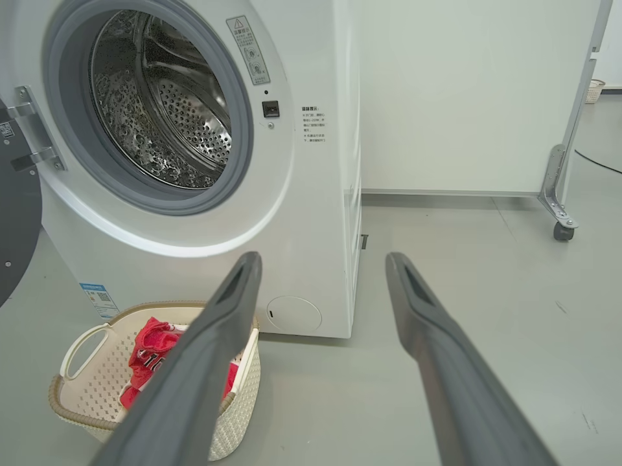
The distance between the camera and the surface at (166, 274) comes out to 602 millimeters.
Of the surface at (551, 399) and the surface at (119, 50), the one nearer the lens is the surface at (551, 399).
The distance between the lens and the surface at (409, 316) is 83 millimeters.
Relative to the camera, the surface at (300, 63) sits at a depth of 367 millimeters.
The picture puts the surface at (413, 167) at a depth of 1029 millimeters.
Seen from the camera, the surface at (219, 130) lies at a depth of 823 millimeters.
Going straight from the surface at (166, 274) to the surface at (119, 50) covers 482 millimeters.
